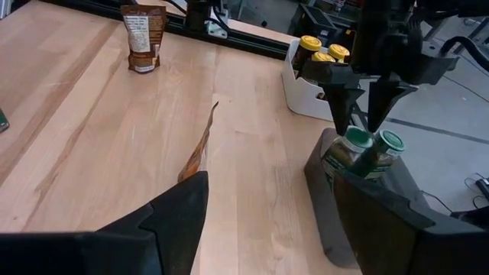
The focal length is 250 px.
In millimeters, how far is the green-lidded jar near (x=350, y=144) from the fingertips along x, y and z, given camera axes x right, y down, z forward? Positive values mean it lies in that axis's positive direction from the fingertips. -> (134, -10, 232)
Relative to the gripper's fingertips, what are the x, y and z of the orange-brown packet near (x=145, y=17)? Camera axes x right, y down, z forward; units millimeters. -> (-183, -227, 314)
